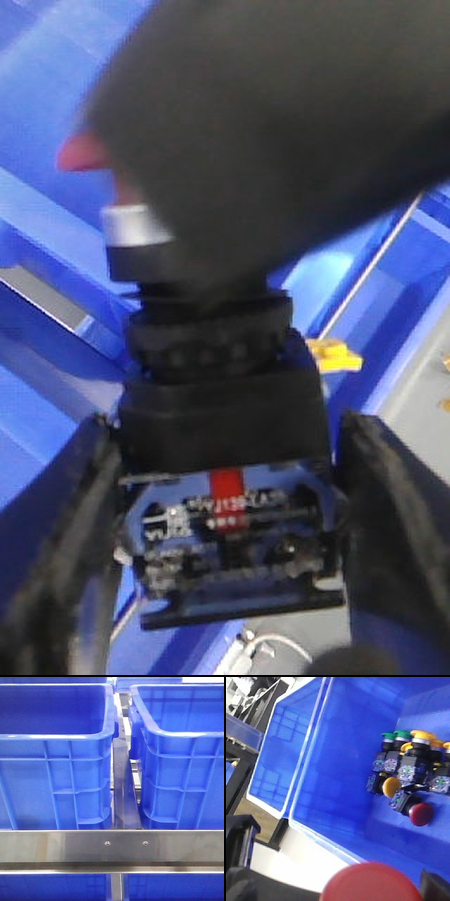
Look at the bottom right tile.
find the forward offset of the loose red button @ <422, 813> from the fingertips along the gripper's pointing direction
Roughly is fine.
0.35 m.
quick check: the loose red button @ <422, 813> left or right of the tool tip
Right.
